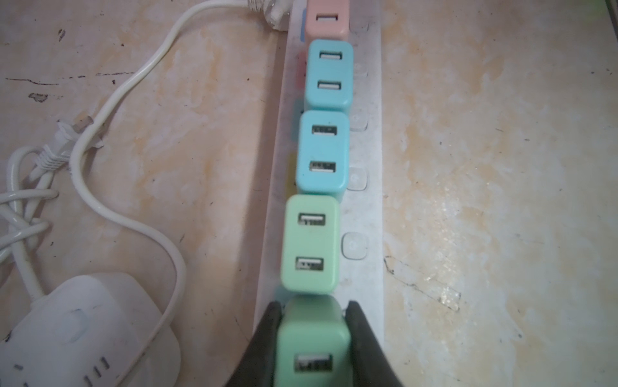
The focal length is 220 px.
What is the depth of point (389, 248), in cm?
16.5
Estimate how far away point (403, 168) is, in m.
0.179
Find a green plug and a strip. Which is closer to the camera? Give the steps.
Green plug: pixel (312, 348), depth: about 7.0 cm
Strip: pixel (371, 207), depth: about 14.4 cm
Comparison: 7.0 < 14.4
Closer: green plug
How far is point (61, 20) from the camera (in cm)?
24.8
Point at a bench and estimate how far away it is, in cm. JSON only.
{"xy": [501, 168], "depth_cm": 17.4}
